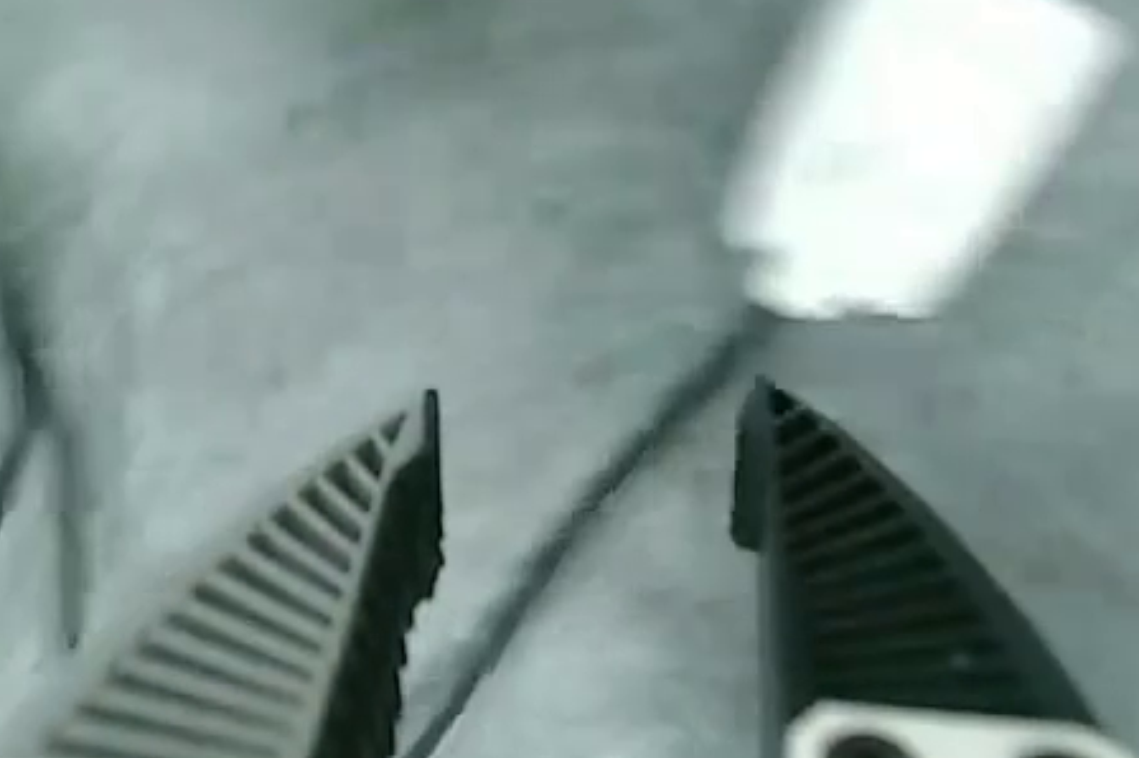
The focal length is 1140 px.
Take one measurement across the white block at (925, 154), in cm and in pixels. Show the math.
True size ≈ 4.4 cm
Endpoints: (770, 77), (1025, 204)
Apparent size = √((1025 − 770)² + (204 − 77)²) = 285 px
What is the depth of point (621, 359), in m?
0.186
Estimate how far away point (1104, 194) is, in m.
0.174
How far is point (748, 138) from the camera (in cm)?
17.8
